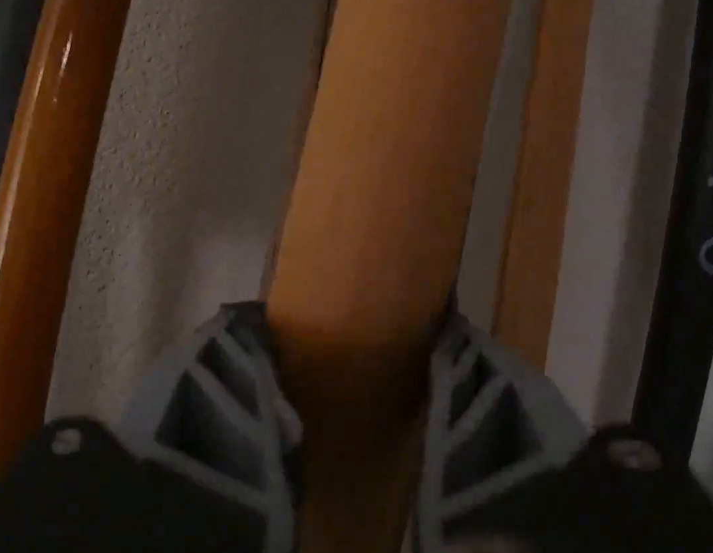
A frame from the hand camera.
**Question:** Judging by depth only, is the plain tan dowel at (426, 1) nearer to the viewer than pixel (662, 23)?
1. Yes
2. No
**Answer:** 1

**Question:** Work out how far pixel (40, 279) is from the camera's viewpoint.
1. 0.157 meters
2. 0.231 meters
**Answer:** 1

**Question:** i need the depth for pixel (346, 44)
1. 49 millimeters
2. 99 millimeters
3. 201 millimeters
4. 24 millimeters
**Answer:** 2

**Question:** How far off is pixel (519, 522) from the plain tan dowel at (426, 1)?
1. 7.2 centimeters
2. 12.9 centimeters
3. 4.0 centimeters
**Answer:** 1

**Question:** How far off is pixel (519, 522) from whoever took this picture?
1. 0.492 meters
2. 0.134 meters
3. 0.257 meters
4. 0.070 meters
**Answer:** 4

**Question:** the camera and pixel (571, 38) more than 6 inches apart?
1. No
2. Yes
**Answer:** 2

